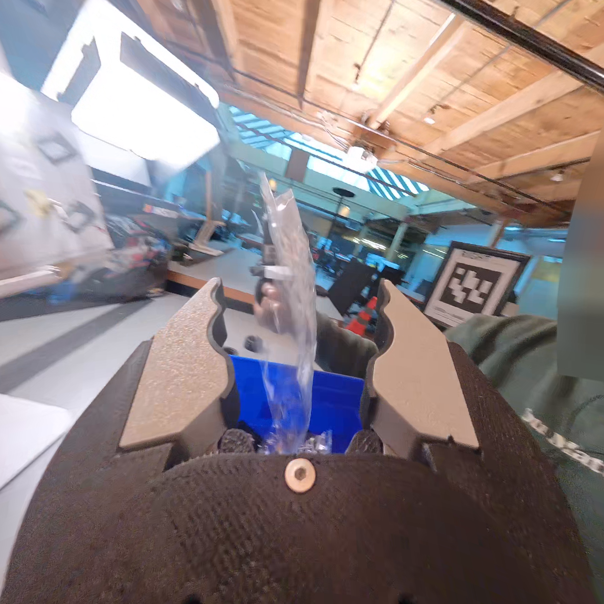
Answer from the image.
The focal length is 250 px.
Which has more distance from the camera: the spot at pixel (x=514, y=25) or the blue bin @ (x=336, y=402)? The spot at pixel (x=514, y=25)
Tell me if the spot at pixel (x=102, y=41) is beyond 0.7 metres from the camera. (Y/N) N
